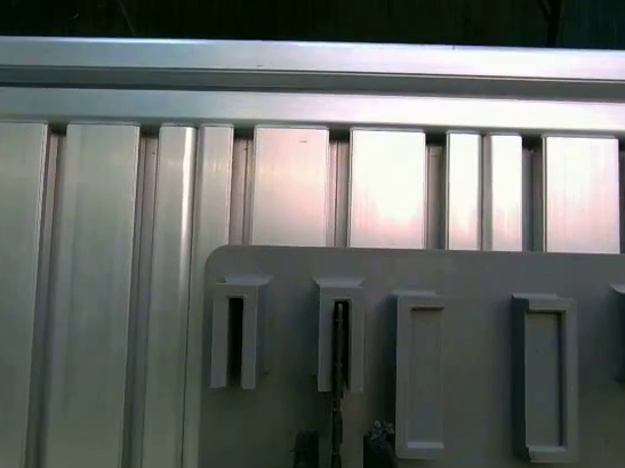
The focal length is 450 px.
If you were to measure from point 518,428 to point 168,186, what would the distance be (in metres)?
0.17

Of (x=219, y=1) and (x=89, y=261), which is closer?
(x=89, y=261)

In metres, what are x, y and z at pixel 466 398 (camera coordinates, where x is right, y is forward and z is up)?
(0.060, 0.175, -0.064)

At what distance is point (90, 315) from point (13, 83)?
0.340 feet

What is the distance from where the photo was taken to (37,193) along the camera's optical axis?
18.1 cm

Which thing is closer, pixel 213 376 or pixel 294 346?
pixel 213 376

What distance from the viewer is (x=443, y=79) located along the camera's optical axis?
0.627ft

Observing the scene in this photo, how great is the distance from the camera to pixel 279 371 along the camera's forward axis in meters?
0.17

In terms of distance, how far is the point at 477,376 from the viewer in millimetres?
176

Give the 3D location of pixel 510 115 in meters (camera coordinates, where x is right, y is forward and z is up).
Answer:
(0.082, 0.191, 0.049)

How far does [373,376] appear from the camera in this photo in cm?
17.4

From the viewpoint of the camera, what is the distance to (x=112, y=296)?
180 mm

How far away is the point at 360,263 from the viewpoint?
0.583 feet

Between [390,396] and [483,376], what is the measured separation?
0.122ft

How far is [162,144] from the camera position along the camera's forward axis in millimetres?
185

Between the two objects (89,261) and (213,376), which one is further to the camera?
(89,261)

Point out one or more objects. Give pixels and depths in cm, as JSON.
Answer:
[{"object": "narrow holder", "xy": [355, 340], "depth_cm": 15.5}, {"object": "slatted table", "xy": [105, 305], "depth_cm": 17.9}]

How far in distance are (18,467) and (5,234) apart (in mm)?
94
